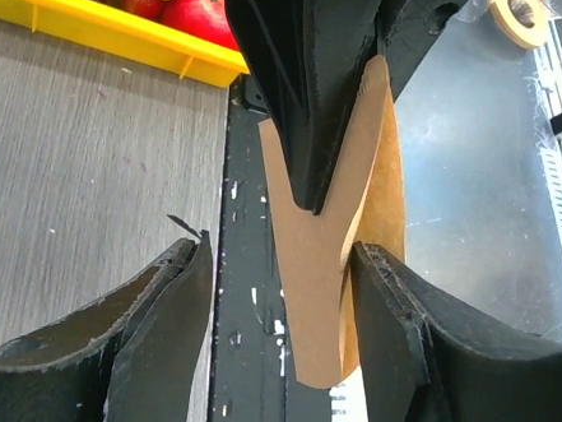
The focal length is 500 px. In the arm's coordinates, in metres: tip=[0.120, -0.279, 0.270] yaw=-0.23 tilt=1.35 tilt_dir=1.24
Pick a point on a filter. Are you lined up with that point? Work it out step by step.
Filter: pixel (323, 251)
Going straight down, the gripper lands at: (127, 356)
Gap right in the picture ≈ 0.024 m
Gap up in the picture ≈ 0.009 m
Picture right, in the arm's axes = (cos(yaw), sin(yaw)) = (cos(-0.23), sin(-0.23)) = (0.974, -0.228)
Picture up, in the arm's axes = (-sin(yaw), cos(yaw)) = (0.228, 0.974)
Move = gap right × picture right + gap up × picture up = 0.024 × (0.974, -0.228) + 0.009 × (0.228, 0.974) = (0.025, 0.003) m
Goal = tip + move = (0.120, -0.279) + (0.025, 0.003) = (0.145, -0.276) m
Distance to move = √(0.025² + 0.003²) = 0.025 m
Lined up (within 0.02 m)? 0.025 ≥ 0.02, so no
